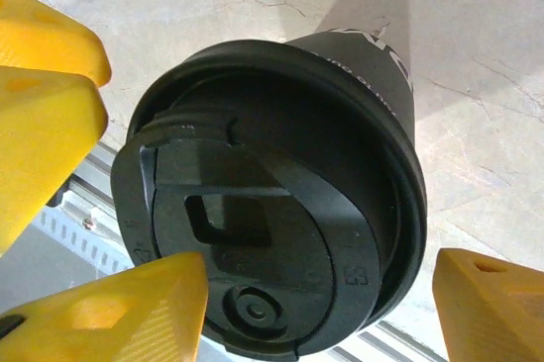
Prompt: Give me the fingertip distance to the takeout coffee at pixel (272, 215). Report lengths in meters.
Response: 0.022

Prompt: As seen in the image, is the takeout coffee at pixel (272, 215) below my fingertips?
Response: no

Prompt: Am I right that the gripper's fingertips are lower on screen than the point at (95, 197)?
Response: yes

